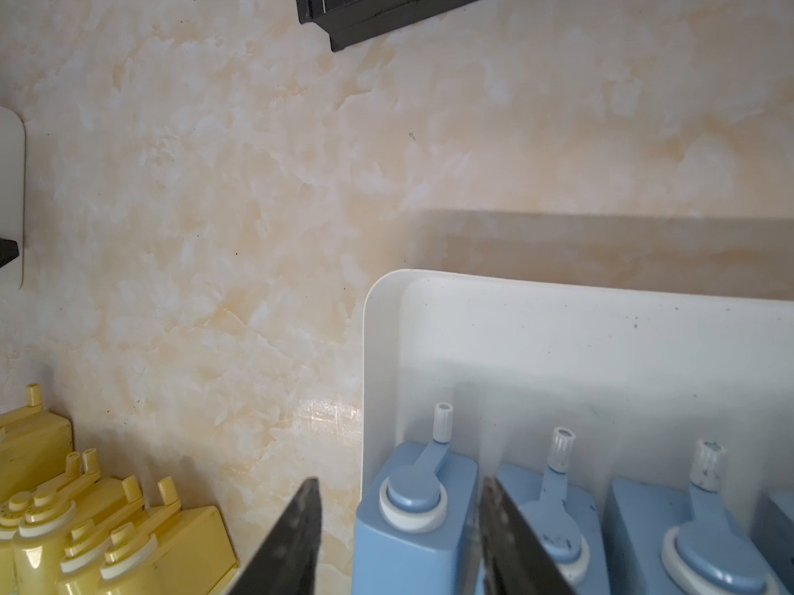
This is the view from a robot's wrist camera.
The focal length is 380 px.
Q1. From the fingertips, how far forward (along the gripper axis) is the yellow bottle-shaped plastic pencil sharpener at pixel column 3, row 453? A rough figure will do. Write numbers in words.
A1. One hundred seventy-seven millimetres.

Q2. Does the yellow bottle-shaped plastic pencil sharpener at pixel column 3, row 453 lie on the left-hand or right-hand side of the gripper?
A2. Left.

